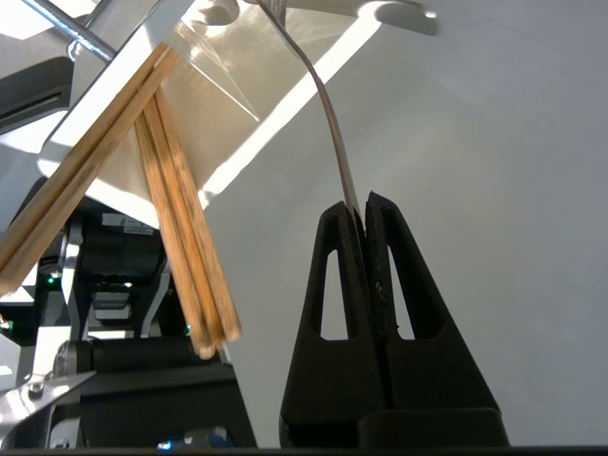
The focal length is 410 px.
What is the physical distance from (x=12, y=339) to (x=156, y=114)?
0.559 meters

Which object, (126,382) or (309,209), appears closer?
(309,209)

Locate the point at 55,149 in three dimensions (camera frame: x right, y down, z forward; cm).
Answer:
(-11.0, -3.5, 18.8)

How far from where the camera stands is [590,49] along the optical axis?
17.9 centimetres

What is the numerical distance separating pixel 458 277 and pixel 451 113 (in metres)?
0.085

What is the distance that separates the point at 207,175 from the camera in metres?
0.225

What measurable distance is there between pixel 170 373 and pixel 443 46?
1.179 feet

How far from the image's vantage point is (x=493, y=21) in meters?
0.212

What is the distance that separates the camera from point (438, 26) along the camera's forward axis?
0.231 m

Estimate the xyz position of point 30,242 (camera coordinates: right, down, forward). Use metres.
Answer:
(-0.104, 0.006, 0.162)

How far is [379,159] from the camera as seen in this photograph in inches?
8.80

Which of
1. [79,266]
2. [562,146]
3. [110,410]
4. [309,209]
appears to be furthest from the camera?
[79,266]

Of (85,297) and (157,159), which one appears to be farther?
(85,297)

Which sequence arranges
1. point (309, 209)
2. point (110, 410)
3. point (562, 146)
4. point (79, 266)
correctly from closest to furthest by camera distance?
point (562, 146), point (309, 209), point (110, 410), point (79, 266)

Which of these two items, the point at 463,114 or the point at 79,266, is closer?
the point at 463,114

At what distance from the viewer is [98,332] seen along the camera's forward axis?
67.9cm

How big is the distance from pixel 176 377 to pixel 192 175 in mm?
243

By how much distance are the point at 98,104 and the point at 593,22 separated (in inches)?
8.83

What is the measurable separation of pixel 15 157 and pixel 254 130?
1.331 ft

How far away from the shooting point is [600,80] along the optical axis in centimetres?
17.2

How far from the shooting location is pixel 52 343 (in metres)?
0.713

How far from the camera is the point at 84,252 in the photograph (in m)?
0.634

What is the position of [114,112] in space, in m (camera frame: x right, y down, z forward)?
(-0.097, -0.059, 0.217)
